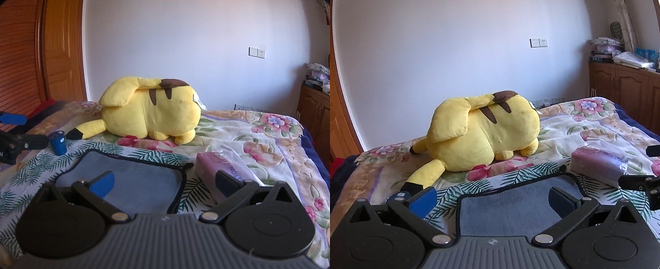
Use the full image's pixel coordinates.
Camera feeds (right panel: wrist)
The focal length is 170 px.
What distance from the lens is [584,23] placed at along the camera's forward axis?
1.389 meters

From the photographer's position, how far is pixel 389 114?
1.441m

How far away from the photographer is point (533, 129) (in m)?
0.569

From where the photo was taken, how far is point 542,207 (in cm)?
34.0

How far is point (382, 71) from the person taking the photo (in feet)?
4.145

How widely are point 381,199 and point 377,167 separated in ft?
0.690

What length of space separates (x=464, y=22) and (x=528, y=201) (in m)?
1.474

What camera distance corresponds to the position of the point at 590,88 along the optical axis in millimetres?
1684

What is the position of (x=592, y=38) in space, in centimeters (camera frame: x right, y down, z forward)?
(104.8, -106.2, 146.1)

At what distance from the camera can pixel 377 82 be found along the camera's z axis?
1.291m

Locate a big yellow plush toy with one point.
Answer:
(485, 130)

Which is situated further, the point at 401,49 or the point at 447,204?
the point at 401,49

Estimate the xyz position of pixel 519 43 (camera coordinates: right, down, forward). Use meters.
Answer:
(0.225, -0.833, 1.417)

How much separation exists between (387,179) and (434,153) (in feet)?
0.734

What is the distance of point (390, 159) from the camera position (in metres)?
0.660

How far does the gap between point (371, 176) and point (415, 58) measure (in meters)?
1.153

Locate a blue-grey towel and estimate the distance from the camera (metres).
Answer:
[515,205], 0.358 metres

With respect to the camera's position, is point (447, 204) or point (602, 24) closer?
point (447, 204)
